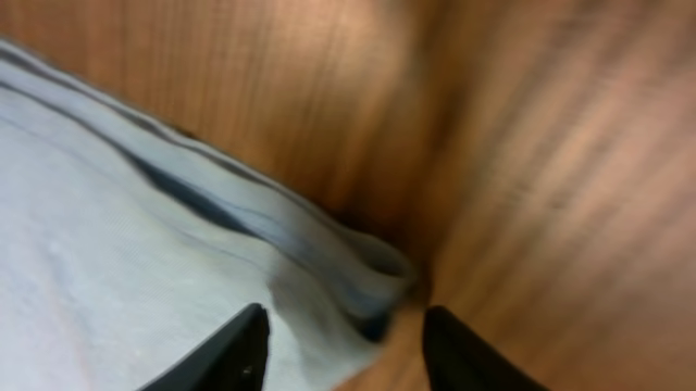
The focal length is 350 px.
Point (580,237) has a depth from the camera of 8.2 centimeters.
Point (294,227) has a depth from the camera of 9.2 centimeters.
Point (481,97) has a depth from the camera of 7.0 centimeters.
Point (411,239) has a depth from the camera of 9.0 centimeters.
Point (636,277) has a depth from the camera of 8.4 centimeters.
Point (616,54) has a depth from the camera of 6.3 centimeters.
